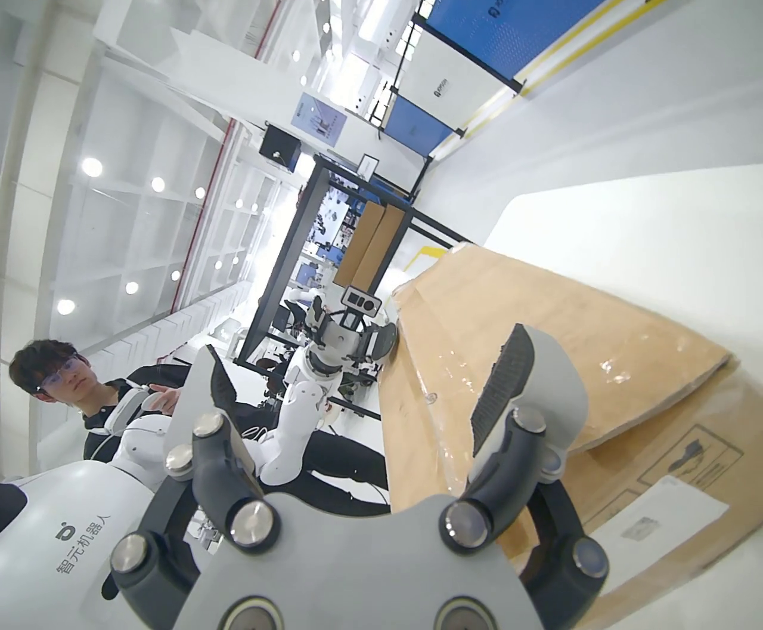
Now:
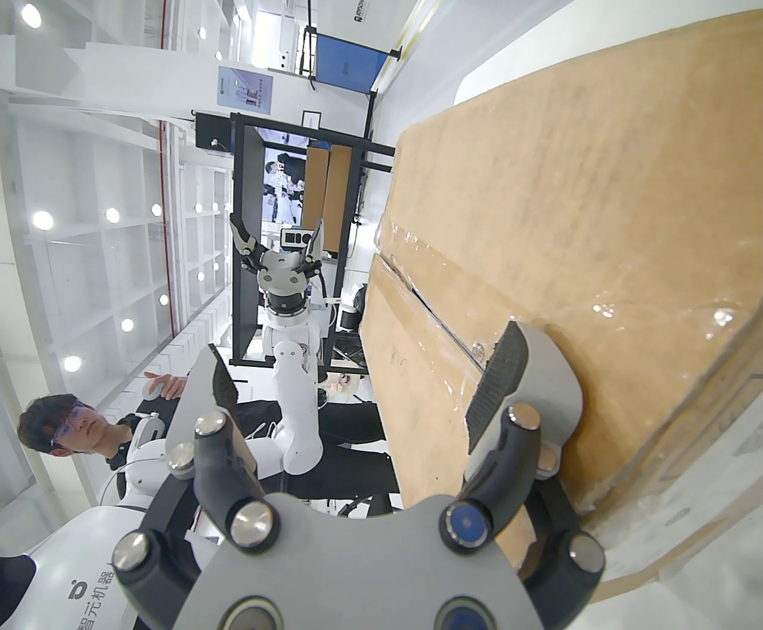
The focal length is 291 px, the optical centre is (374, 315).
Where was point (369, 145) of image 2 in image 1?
[418, 214]
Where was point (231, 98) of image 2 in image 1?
[305, 122]
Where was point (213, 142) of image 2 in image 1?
[275, 154]
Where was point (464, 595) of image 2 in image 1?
on the gripper
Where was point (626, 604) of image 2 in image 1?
out of view
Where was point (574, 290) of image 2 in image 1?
hidden
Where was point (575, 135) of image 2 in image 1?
[582, 335]
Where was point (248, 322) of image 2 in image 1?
[261, 329]
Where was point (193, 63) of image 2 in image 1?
[281, 82]
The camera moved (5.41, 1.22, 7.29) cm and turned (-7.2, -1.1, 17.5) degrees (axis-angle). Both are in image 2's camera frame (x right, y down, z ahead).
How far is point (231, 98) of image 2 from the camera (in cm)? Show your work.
Match in image 1: (305, 122)
Lens distortion: too large to triangulate
Depth ~ 311.2 cm
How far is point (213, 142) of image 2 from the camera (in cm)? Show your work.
Match in image 1: (275, 154)
Lens distortion: too large to triangulate
Depth ~ 283.9 cm
